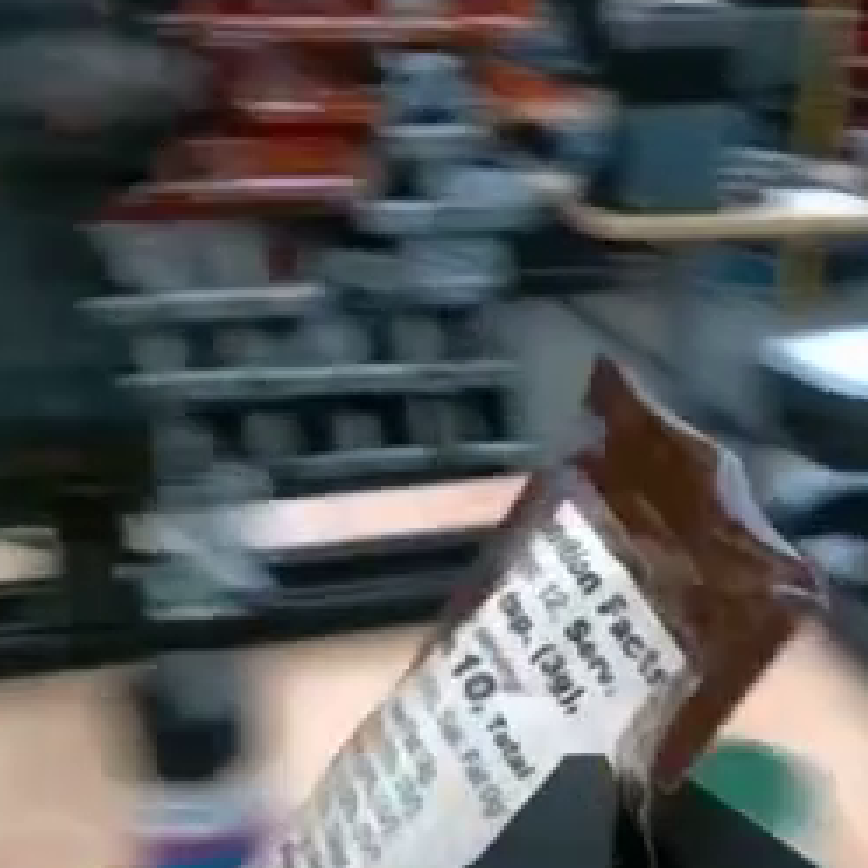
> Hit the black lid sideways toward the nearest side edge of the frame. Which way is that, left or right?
left
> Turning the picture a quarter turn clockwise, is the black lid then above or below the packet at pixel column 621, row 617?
above
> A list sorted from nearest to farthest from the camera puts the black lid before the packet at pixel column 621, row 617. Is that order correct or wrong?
wrong
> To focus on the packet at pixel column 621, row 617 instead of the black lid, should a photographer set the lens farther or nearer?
nearer
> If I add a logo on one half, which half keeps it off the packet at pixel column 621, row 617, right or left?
left
